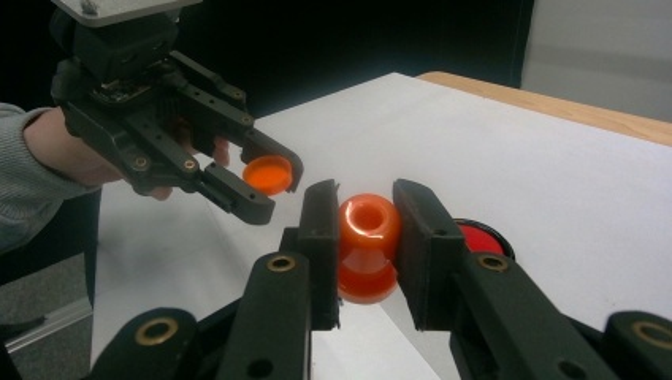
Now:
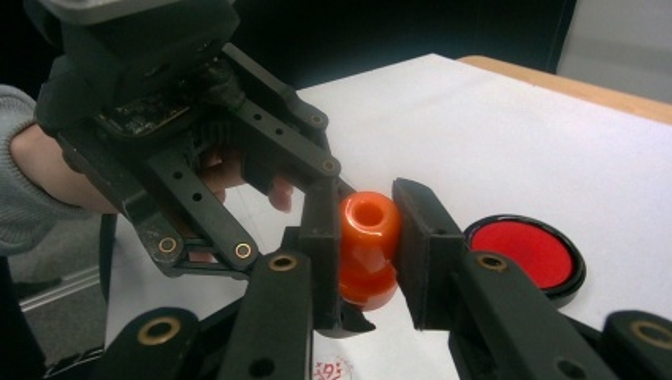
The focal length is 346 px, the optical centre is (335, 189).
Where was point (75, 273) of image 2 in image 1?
[59, 309]
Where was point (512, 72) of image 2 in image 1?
[467, 85]
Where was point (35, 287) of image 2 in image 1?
[18, 328]
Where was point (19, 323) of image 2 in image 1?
[3, 360]
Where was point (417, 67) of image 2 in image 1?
[379, 86]
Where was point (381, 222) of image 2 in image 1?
moved
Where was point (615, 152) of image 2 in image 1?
[551, 155]
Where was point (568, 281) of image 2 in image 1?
hidden
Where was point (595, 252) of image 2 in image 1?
[527, 246]
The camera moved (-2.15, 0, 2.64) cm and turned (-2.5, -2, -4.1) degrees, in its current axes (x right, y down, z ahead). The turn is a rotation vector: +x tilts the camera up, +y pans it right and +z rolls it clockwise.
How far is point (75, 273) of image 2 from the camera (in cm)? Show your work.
Match in image 1: (59, 309)
Lens distortion: small
With the camera's turn undone = (59, 309) rotated by (2.5, 2, 4.1) degrees = (75, 271)
Disparity in y = 271 - 273 = -2 px, too small to triangulate
Estimated depth ≈ 124.3 cm
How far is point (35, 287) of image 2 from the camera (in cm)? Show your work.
Match in image 1: (18, 328)
Lens distortion: small
With the camera's turn undone = (18, 328) rotated by (2.5, 2, 4.1) degrees = (36, 285)
Disparity in y = 285 - 287 = -2 px, too small to triangulate
Estimated depth ≈ 120.9 cm
